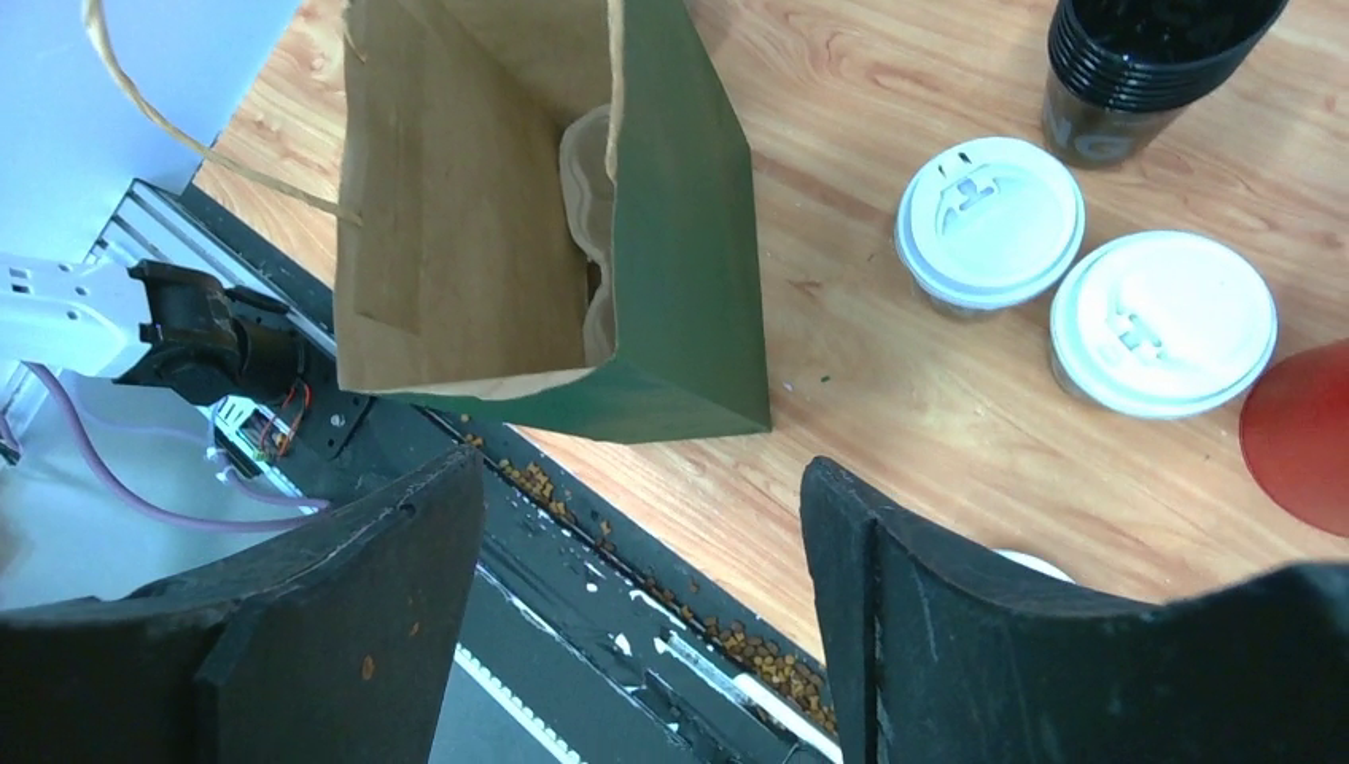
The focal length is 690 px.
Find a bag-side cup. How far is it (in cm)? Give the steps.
Pixel: (990, 220)
Edge pixels: (942, 151), (1038, 295)
Apparent size = √((1038 - 942)² + (295 - 151)²) = 173 px
True size ≈ 8.9 cm
Distance = focal length × true size / apparent size = 690 × 8.9 / 173 = 35.5 cm
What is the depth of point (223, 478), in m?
0.598
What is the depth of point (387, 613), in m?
0.098
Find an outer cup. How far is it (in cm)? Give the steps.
Pixel: (1162, 323)
Edge pixels: (1164, 231), (1164, 419)
Apparent size = 419 - 231 = 188 px
True size ≈ 8.9 cm
Distance = focal length × true size / apparent size = 690 × 8.9 / 188 = 32.7 cm
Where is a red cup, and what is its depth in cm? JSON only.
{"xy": [1306, 435], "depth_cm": 32.3}
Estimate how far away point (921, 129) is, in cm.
46.5
